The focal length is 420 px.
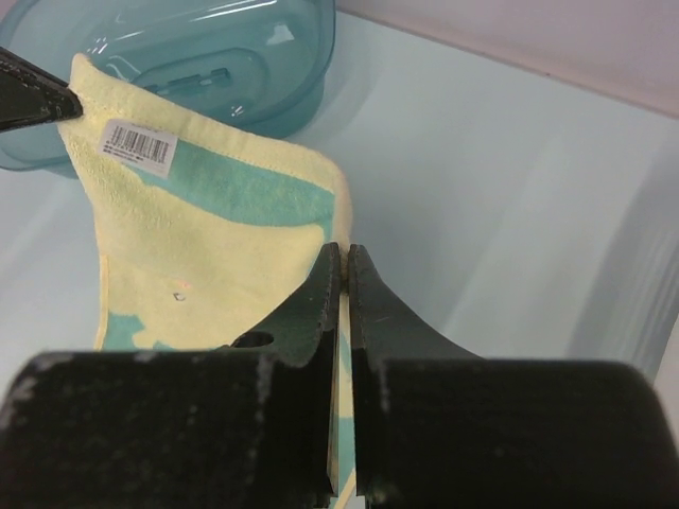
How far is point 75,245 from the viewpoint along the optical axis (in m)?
0.442

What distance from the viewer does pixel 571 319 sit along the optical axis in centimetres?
33.8

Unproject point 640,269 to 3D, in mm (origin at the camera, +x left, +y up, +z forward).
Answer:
(-256, -16, 345)

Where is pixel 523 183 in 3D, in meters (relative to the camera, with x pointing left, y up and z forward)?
(-0.167, 0.066, 0.381)

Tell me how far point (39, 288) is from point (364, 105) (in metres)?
0.415

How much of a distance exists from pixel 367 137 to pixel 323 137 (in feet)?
0.156

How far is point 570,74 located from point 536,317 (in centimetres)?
20.5

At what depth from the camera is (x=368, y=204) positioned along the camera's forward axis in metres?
0.405

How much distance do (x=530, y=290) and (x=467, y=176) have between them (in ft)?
0.407

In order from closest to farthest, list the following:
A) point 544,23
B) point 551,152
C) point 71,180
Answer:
point 544,23 < point 551,152 < point 71,180

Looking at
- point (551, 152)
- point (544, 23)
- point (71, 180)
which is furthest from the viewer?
point (71, 180)

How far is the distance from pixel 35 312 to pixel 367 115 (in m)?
0.422

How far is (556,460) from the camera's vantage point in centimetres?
3.6

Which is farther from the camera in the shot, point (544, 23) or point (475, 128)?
point (475, 128)

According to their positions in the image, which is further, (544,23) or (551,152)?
(551,152)

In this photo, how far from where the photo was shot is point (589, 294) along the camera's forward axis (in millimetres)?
345

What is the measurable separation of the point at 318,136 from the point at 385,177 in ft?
0.281

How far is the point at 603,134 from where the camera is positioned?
1.142ft

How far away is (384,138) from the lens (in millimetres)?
412

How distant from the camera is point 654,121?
1.078ft

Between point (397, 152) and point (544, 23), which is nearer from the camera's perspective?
point (544, 23)

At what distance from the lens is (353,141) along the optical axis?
0.418 m

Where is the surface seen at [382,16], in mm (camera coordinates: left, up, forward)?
(-31, 224, 375)
